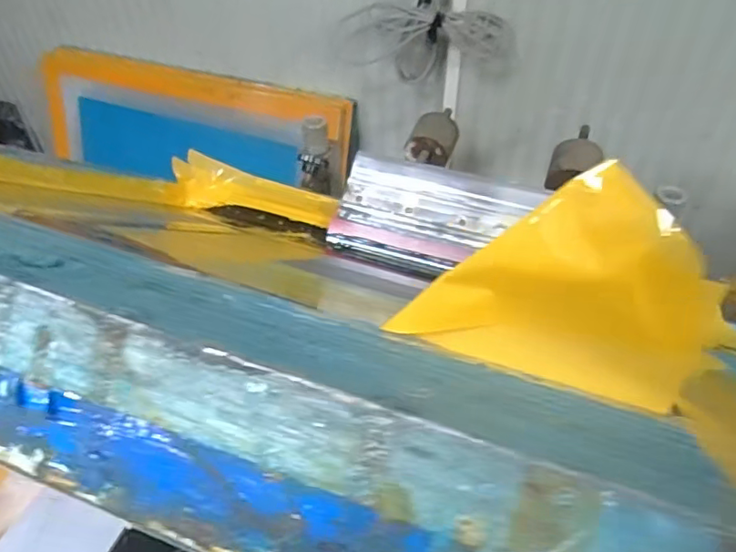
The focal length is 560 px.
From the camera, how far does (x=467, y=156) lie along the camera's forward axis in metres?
1.169

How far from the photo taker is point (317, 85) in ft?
3.966

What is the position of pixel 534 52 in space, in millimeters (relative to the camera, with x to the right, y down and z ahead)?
(292, -392, 983)

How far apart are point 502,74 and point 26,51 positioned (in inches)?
55.24

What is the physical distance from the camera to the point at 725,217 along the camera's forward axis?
3.352 feet

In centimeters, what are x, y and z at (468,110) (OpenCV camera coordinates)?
(19.7, -32.3, 109.6)

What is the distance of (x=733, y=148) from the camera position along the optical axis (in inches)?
37.77

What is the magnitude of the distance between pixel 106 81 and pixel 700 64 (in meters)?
1.332

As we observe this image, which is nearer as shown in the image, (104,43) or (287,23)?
(287,23)

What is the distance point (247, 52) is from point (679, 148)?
2.933 ft

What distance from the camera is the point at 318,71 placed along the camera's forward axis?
46.63 inches

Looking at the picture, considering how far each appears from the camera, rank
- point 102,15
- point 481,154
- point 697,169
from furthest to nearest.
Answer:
point 102,15 → point 481,154 → point 697,169

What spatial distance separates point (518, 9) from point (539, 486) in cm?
102.9

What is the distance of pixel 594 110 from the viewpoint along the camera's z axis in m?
1.009

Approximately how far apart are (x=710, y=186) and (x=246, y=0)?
97.2 centimetres

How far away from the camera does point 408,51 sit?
1.061 meters

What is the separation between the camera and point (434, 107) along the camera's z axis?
1.131m

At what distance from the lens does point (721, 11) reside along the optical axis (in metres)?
0.850

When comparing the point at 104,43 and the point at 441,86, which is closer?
the point at 441,86

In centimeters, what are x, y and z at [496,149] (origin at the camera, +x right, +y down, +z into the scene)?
(26.1, -25.5, 113.4)

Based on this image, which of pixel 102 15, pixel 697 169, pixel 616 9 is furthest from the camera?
pixel 102 15

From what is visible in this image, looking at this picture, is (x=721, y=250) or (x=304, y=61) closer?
(x=721, y=250)

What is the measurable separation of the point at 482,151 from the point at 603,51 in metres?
0.291
